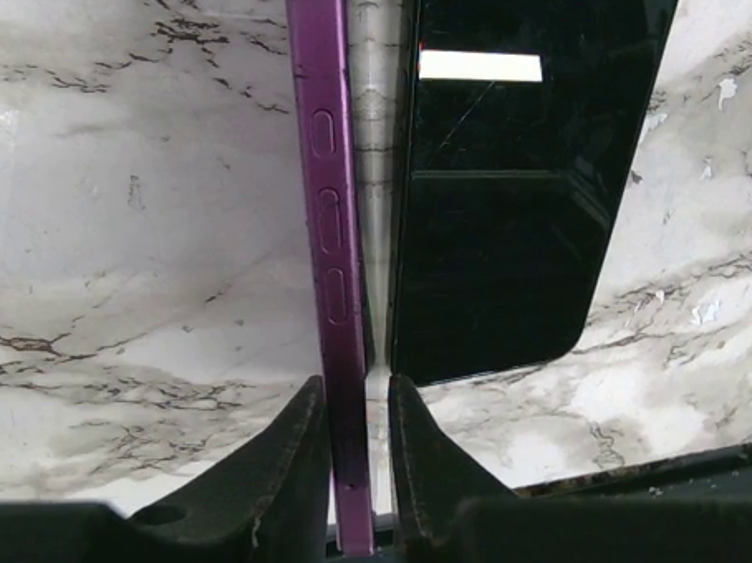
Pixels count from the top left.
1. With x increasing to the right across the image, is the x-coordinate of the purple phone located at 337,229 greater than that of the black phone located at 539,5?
no
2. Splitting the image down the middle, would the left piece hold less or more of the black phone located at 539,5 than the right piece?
less
